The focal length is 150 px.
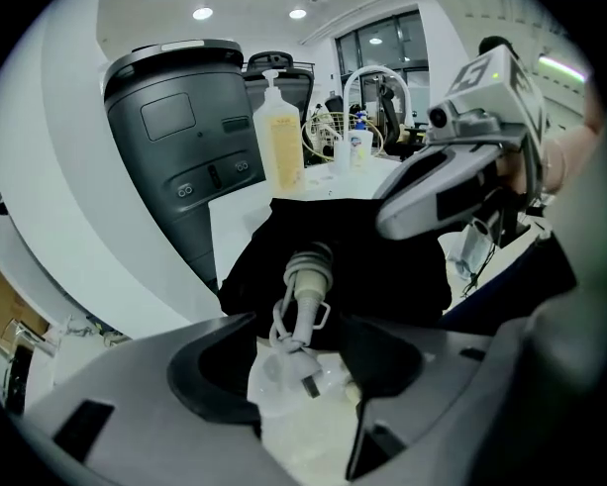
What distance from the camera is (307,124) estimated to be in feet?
3.056

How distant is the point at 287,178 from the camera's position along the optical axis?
0.365 m

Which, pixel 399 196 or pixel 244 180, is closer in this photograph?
pixel 399 196

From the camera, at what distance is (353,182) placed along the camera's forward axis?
0.470 m

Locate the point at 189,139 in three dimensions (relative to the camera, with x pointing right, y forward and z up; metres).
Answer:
(-0.361, 0.342, 0.331)

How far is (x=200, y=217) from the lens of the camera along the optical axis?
47.8 centimetres

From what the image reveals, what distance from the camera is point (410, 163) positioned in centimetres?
10.9

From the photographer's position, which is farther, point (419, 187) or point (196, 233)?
point (196, 233)

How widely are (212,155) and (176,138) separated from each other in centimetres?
13.4

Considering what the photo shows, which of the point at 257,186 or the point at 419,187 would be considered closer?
the point at 419,187

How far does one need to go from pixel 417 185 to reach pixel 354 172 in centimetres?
47.8

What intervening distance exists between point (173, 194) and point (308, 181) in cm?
45.5

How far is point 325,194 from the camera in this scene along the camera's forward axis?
1.436 ft

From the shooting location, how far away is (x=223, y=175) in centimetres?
48.0

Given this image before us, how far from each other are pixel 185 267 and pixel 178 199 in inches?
9.54

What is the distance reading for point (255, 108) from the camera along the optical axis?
0.463 metres

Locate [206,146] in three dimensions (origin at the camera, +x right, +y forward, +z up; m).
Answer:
(-0.324, 0.392, 0.323)
